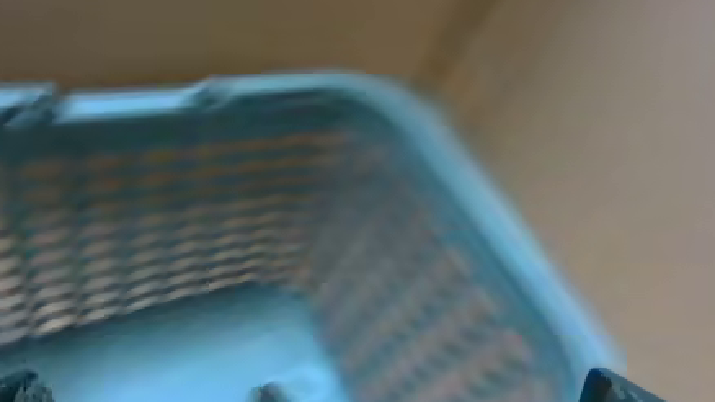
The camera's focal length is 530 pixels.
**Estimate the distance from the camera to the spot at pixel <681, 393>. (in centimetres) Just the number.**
58.9

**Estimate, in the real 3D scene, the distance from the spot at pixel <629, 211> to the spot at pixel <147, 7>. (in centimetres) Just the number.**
53.7

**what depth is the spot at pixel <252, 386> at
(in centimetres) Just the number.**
48.6

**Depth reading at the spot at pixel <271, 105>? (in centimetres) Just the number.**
38.3

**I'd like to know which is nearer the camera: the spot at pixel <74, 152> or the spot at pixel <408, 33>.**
spot at pixel <74, 152>

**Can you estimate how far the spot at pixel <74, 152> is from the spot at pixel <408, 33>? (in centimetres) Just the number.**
41.3

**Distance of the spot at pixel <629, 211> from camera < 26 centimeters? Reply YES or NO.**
NO

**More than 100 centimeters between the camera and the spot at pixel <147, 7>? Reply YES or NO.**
NO

